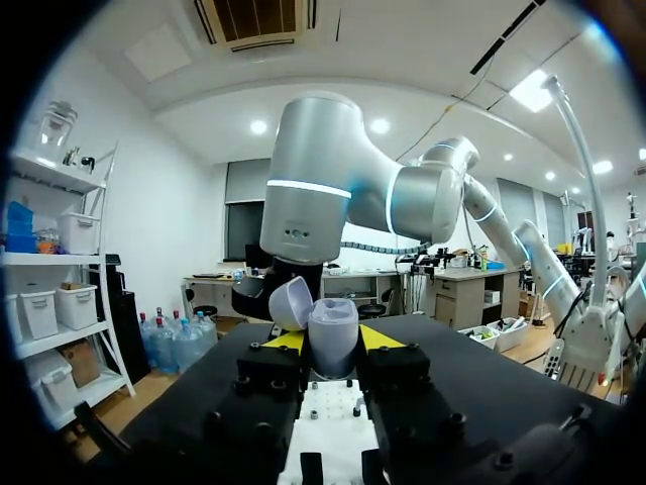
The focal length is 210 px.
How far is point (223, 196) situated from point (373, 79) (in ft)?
8.599

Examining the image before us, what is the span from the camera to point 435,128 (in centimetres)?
212.1

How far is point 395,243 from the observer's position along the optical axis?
306.0cm

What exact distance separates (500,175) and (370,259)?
131.13 inches

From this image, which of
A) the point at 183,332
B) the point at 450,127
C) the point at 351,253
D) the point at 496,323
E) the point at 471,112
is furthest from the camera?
the point at 351,253

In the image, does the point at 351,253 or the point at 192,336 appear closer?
the point at 192,336

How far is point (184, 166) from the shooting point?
211.8 cm

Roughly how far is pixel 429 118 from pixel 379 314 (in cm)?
224.3

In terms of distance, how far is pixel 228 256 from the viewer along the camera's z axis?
9.711 feet

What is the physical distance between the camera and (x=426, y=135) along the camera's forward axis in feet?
7.603

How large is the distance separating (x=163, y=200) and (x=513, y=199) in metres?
5.895

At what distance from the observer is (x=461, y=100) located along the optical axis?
158.4 cm

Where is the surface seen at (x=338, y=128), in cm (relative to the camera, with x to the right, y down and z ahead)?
(0.6, -11.9, 19.2)

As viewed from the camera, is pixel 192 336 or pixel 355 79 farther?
pixel 355 79

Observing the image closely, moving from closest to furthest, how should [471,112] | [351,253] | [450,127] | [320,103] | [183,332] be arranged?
[320,103] < [183,332] < [471,112] < [450,127] < [351,253]

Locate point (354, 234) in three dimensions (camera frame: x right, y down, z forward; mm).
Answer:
(312, -167, 3001)

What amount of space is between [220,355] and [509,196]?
4987 mm

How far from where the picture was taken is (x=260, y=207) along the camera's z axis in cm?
307.1

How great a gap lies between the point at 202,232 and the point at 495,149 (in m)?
4.595

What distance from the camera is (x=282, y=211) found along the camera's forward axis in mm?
204

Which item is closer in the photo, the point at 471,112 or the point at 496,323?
the point at 496,323

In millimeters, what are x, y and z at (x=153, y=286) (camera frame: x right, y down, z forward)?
(-1859, 413, 1602)

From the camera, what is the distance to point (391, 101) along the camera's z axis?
1.718 metres
